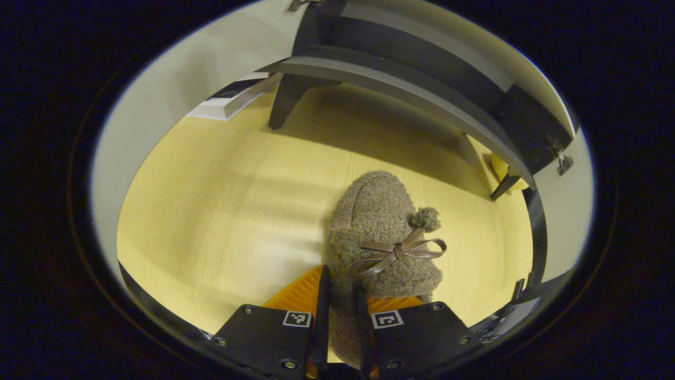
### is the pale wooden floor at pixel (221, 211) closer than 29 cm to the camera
yep

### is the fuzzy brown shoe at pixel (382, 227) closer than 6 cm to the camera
nope

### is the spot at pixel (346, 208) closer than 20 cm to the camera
yep

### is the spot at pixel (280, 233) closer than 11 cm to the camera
nope

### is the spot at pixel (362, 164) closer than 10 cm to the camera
nope

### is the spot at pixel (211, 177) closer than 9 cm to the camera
nope

